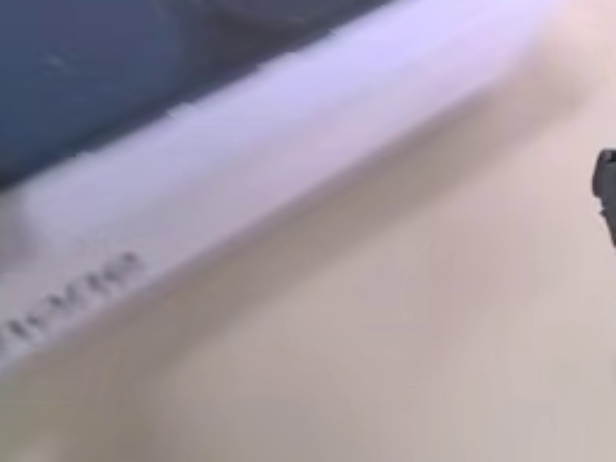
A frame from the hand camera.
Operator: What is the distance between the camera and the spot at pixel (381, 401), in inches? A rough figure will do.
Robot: about 5 inches
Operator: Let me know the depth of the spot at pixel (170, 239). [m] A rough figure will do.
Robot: about 0.12 metres
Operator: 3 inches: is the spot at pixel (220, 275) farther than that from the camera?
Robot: yes
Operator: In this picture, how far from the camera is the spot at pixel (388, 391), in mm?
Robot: about 128 millimetres
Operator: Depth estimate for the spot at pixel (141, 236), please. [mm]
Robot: about 111 millimetres
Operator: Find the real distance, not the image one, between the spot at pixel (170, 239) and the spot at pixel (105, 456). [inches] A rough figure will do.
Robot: about 1 inch
